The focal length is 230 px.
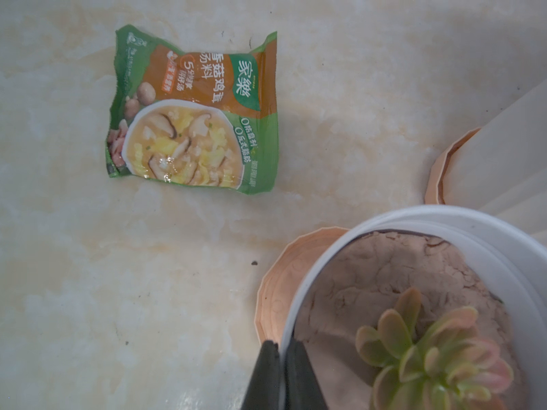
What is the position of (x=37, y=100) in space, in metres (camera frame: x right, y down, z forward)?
(-0.209, -0.086, 0.210)

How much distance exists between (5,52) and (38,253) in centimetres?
17.4

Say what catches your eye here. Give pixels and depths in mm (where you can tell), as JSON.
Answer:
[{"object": "crinkled green-and-brown soup packet", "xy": [192, 109], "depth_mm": 201}, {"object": "white pot", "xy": [472, 218], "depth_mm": 90}, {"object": "rosette succulent", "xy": [433, 354]}, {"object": "faceted peach saucer", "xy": [280, 269]}]

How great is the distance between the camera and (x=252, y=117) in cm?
20.2

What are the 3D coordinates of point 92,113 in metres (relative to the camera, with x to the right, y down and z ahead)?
(-0.162, -0.076, 0.212)

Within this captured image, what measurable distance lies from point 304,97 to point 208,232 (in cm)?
15.3

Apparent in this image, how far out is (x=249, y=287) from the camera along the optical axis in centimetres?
19.6

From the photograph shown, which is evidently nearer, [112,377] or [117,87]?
[112,377]

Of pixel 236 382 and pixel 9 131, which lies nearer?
pixel 236 382

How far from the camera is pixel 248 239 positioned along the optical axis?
0.664 ft

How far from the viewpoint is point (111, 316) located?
0.600 ft

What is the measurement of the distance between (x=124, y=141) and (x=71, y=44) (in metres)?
0.115

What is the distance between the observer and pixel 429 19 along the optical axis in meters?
0.260

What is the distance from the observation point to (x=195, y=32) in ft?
0.771

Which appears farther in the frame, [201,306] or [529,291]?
[201,306]

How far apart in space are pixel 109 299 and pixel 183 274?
0.061 meters

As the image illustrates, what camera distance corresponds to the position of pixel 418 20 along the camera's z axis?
0.259 m

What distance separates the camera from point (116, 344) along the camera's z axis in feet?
0.589
